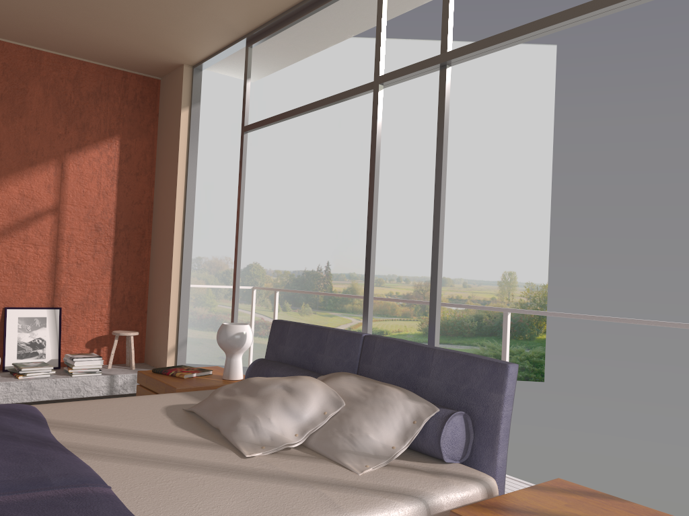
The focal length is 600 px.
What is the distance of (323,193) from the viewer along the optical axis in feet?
74.0

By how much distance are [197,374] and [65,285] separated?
8.23ft

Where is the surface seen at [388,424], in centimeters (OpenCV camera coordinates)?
(16, 62, 221)

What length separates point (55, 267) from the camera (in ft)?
17.9

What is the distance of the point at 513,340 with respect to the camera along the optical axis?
2222 cm

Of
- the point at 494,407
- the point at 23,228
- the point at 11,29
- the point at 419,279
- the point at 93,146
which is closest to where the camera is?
the point at 494,407

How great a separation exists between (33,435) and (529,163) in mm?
22170

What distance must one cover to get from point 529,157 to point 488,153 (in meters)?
1.54

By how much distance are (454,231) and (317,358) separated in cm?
1983

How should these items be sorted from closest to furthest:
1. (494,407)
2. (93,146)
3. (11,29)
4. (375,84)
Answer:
(494,407), (375,84), (11,29), (93,146)

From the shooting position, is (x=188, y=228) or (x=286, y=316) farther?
(x=286, y=316)

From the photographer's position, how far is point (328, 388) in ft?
8.04

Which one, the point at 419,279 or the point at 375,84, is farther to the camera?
the point at 419,279

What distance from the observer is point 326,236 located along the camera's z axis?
22507 millimetres

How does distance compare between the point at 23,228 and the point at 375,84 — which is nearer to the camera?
the point at 375,84

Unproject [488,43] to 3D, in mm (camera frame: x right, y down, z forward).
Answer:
(698, -1040, 2886)

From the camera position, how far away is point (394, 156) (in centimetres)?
2255

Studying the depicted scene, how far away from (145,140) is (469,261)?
17.7 meters

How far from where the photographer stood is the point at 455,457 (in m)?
2.18

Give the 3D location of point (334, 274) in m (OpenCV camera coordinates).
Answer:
(-0.39, 0.62, 22.46)

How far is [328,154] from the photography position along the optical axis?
22609mm

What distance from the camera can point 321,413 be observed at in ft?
7.65

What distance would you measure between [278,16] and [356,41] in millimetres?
19408
